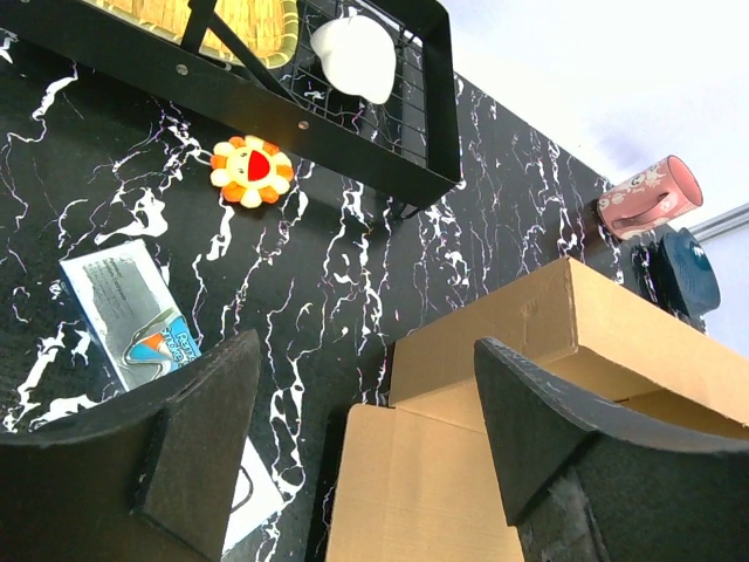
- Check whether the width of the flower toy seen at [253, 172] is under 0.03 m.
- no
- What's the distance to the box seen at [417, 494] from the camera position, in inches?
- 14.3 in
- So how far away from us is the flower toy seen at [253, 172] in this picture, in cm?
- 37.1 cm
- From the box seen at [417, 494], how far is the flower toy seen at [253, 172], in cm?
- 29.1 cm
